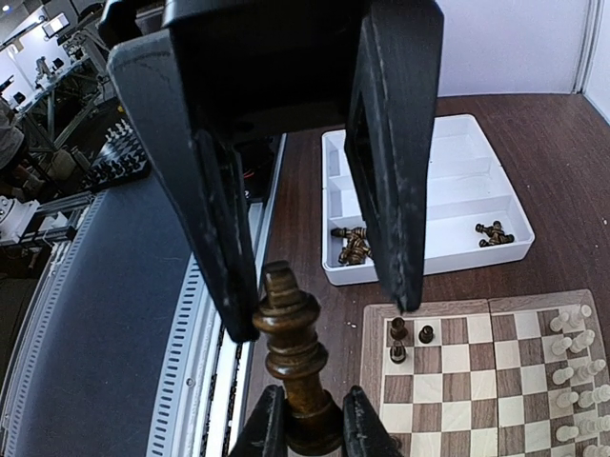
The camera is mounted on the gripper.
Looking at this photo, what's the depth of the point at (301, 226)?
Somewhere near 48.4 centimeters.
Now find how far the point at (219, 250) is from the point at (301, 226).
The distance is about 41.5 centimeters.
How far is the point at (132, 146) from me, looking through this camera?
Around 75.6 centimeters.
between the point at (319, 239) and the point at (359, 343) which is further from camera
My answer is the point at (319, 239).
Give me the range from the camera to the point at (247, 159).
I'd say 56.6 centimeters.
